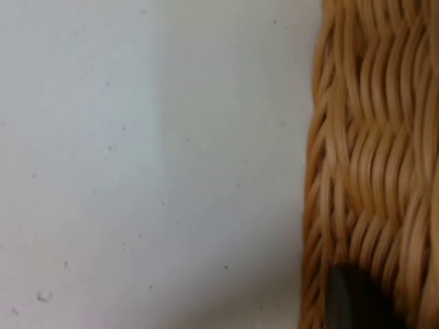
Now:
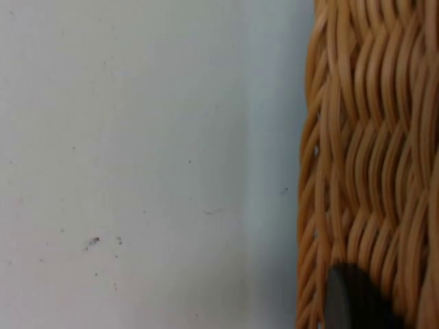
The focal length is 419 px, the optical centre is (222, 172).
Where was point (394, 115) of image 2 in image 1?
moved
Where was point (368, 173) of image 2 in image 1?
moved
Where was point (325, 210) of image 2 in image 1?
moved
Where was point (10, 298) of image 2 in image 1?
out of view
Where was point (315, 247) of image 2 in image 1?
moved
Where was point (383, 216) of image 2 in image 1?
moved
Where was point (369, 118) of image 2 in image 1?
moved
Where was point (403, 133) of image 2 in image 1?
moved
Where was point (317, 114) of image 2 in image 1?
moved
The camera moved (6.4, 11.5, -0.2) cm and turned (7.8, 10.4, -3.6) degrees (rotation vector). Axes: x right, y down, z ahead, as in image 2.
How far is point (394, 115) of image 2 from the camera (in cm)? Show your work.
Same point in image 1: it moved, so can't triangulate
Depth by eye ≈ 11.0 cm
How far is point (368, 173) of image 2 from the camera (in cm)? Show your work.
Same point in image 1: it moved, so can't triangulate
Depth by eye ≈ 11.9 cm
